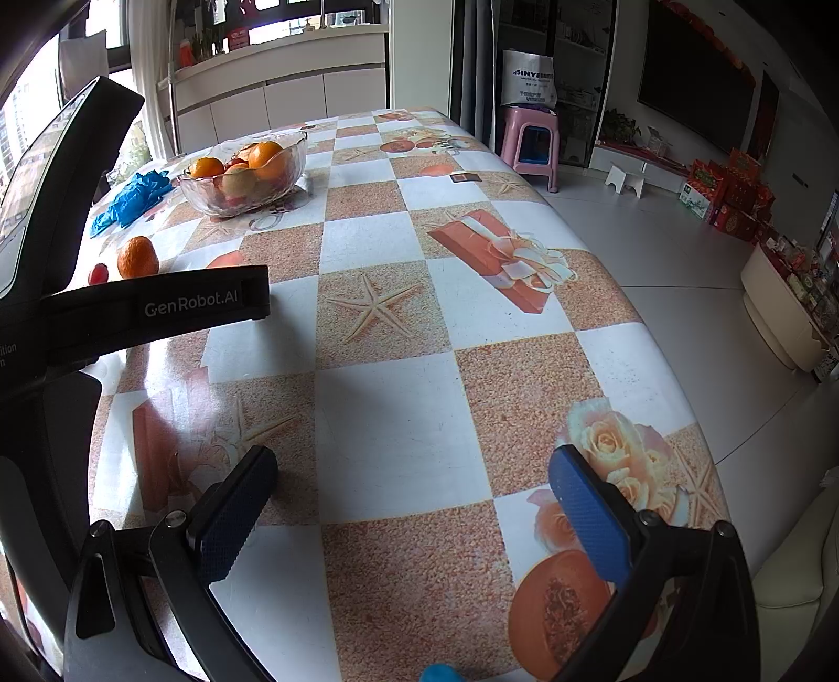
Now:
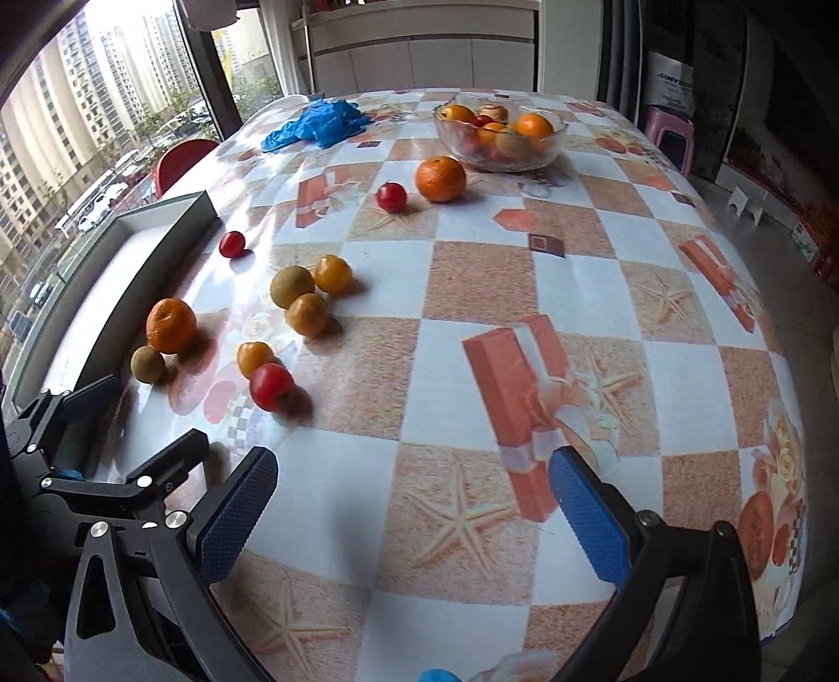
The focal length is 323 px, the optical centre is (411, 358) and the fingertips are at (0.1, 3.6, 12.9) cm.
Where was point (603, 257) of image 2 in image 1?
[303, 276]
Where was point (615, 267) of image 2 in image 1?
[312, 285]
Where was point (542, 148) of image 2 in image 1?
[271, 175]
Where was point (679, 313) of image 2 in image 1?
[390, 323]
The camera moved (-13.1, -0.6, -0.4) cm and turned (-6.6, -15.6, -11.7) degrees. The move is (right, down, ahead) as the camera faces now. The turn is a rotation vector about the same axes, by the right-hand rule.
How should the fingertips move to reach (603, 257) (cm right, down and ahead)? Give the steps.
Match in image 1: (303, 276)
Lens distortion: too large to triangulate
Depth: about 18.2 cm
Right of the camera: about 12.9 cm
Down from the camera: about -6.8 cm
From the fingertips = (right, down, depth) - fingertips = (12.9, -6.8, 18.2) - (0.1, 3.6, 12.9) = (12.8, -10.4, 5.3) cm
Would closing now pinch that exact spot? no
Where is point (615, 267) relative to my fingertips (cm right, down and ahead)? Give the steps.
Match in image 1: (312, 285)
Lens distortion: too large to triangulate
Depth: about 17.6 cm
Right of the camera: about 13.5 cm
Down from the camera: about -6.0 cm
From the fingertips = (right, down, depth) - fingertips = (13.5, -6.0, 17.6) - (0.1, 3.6, 12.9) = (13.4, -9.6, 4.7) cm
Would closing now pinch that exact spot? no
